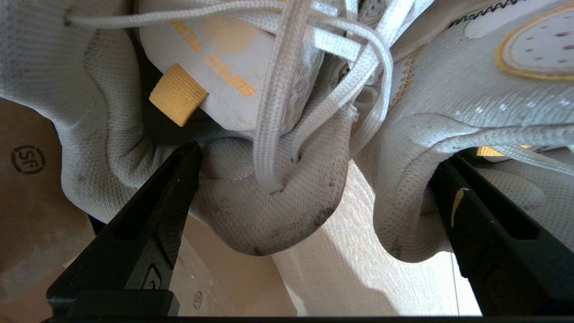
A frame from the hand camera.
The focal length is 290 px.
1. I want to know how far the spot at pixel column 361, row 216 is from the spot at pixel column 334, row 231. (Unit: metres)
Around 0.037 metres.
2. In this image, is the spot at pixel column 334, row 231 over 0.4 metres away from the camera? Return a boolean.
false
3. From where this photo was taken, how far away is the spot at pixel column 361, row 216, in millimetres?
That's 268 millimetres.
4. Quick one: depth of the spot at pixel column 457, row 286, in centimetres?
Looks like 31.1 centimetres.
